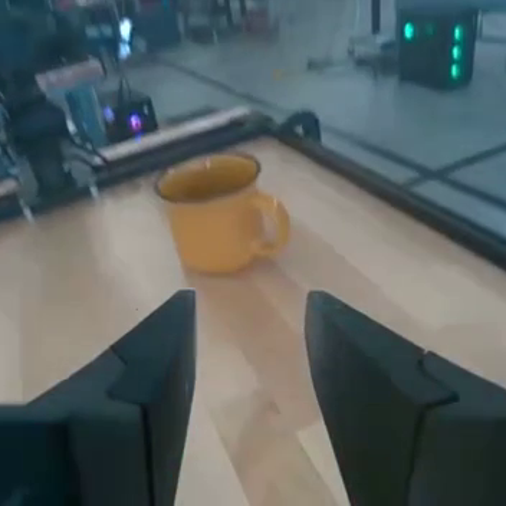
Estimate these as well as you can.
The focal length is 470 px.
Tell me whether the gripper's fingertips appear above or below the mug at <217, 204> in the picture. below
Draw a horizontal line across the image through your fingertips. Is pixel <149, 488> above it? no
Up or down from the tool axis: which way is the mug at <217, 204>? down
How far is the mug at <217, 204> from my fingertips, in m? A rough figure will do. 0.33m
